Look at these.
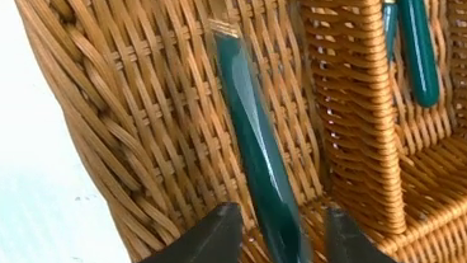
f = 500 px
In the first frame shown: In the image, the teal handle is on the right.
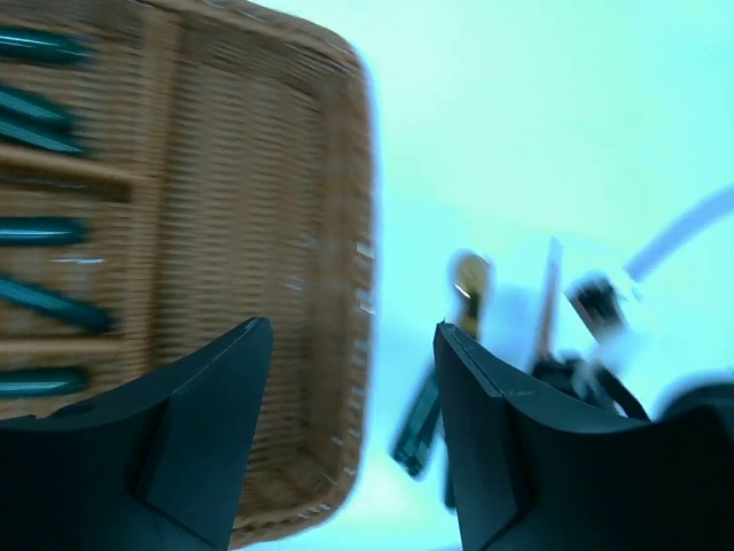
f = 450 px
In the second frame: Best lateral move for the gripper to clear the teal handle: right.
